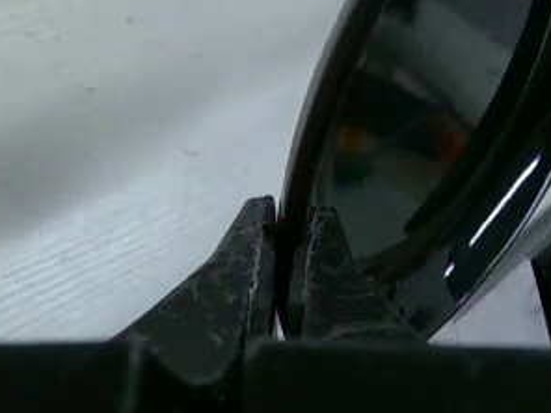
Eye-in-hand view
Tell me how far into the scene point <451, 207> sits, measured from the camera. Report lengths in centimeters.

21.5 centimeters

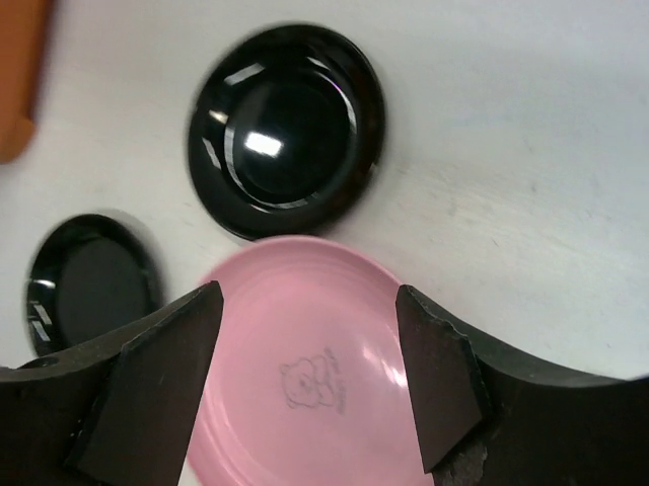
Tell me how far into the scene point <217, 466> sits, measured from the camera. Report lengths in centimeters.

29.7 centimeters

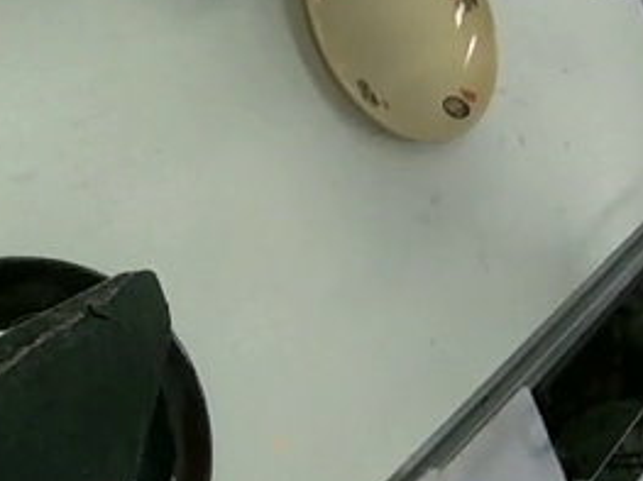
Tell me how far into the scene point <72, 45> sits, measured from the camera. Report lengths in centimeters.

41.9 centimeters

